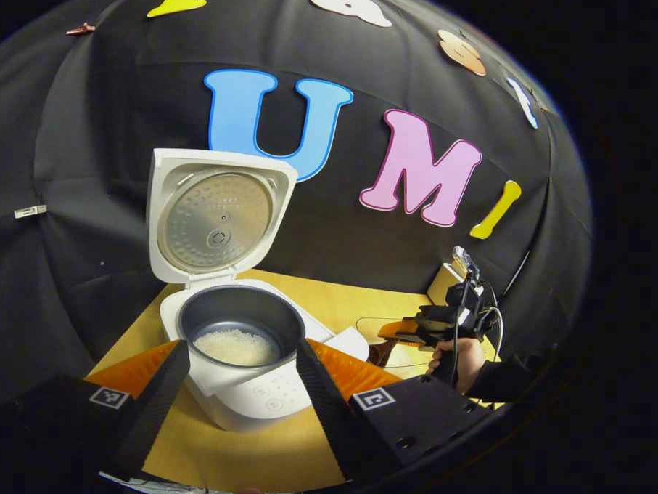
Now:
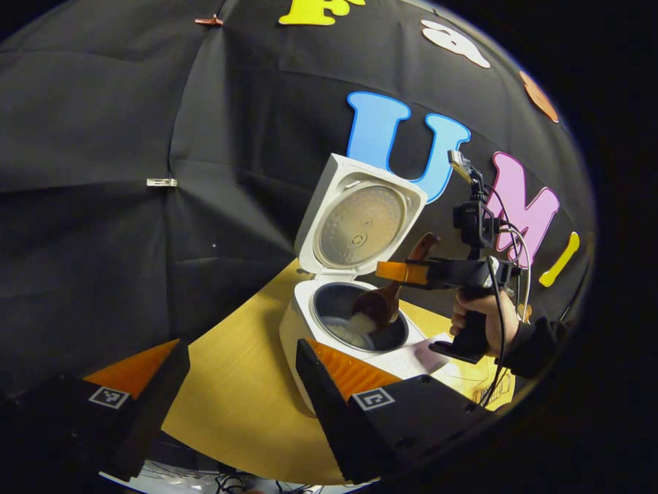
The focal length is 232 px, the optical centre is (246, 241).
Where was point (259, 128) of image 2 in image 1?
[118, 132]
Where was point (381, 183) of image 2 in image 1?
[227, 169]
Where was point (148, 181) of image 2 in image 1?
[16, 213]
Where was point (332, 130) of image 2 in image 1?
[192, 117]
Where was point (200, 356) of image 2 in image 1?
hidden
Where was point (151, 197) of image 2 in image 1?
[25, 228]
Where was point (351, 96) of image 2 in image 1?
[209, 77]
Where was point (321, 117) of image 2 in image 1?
[180, 105]
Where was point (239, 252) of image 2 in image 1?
[129, 265]
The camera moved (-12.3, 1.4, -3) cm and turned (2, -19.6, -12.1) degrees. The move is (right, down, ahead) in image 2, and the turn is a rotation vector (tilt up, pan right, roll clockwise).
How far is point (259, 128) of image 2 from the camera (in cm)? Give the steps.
In image 1: (118, 132)
Lens distortion: too large to triangulate
Depth ≈ 61.3 cm
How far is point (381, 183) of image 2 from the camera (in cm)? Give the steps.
In image 1: (227, 169)
Lens distortion: too large to triangulate
Depth ≈ 31.7 cm
